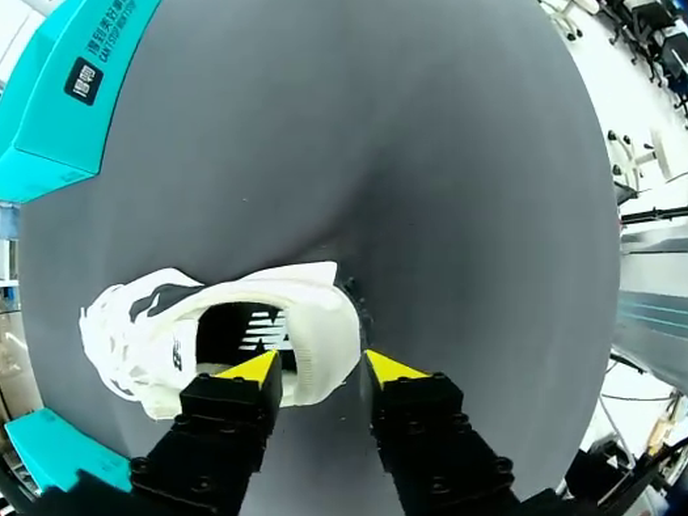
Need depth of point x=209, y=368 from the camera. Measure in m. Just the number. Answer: 0.189
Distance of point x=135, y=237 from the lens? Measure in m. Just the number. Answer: 0.231
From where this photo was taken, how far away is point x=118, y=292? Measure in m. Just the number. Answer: 0.183
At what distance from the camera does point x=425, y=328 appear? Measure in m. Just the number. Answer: 0.224
